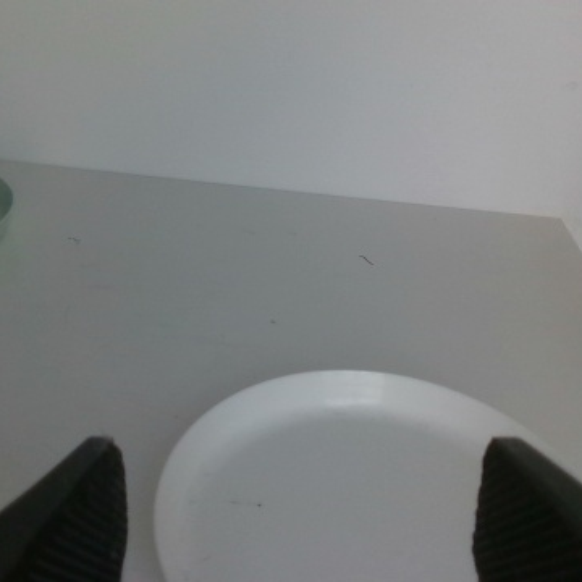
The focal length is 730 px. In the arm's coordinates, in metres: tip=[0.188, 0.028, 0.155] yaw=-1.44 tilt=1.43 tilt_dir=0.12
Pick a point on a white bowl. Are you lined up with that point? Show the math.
White bowl: at (350, 469)
Going straight down, the gripper lands: below the image
Offset right in the image: about 0.044 m
Offset up in the image: about 0.182 m
Image right, in the arm's axes = (cos(yaw), sin(yaw)) = (cos(-1.44), sin(-1.44)) = (0.130, -0.991)
Image up, in the arm's axes = (-sin(yaw), cos(yaw)) = (0.991, 0.130)
Move = offset right * image right + offset up * image up = 0.044 * (0.130, -0.991) + 0.182 * (0.991, 0.130) = (0.186, -0.020) m
Target = tip + move = (0.188, 0.028) + (0.186, -0.020) = (0.374, 0.008) m
Length of the move = sqrt(0.186^2 + (-0.020)^2) = 0.187 m
Lined up (within 0.02 m)? 0.187 >= 0.02, so no
